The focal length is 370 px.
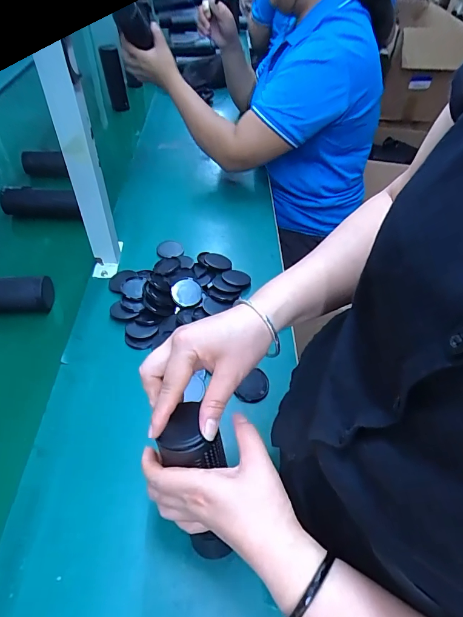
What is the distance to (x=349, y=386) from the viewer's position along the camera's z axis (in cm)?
25.8

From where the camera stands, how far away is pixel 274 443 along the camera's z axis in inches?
15.09

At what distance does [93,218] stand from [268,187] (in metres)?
0.452

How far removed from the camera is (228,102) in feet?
3.958

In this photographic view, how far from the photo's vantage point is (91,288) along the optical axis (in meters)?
0.641

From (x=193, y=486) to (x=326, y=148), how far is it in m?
0.795

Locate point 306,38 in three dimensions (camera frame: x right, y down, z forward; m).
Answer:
(0.154, -0.554, 0.759)

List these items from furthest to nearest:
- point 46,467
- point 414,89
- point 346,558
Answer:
point 414,89 → point 46,467 → point 346,558

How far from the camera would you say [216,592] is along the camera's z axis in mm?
370

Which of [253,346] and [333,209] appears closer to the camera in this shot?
[253,346]

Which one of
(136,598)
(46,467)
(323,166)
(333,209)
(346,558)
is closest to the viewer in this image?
(346,558)

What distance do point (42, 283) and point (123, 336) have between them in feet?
0.513

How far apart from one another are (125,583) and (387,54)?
2.195 metres

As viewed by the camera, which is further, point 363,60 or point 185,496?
point 363,60

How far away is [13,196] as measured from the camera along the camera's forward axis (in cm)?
74.3

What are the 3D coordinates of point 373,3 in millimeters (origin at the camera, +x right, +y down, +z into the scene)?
(286, -616, 749)

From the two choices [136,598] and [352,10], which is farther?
[352,10]

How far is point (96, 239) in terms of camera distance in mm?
638

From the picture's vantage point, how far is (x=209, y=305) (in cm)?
60.5

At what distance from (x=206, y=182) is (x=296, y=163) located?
0.218 metres

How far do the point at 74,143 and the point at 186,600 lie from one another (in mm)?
562

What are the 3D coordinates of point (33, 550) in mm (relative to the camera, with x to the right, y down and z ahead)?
(-209, 256, 391)

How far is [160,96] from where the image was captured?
1.147 metres
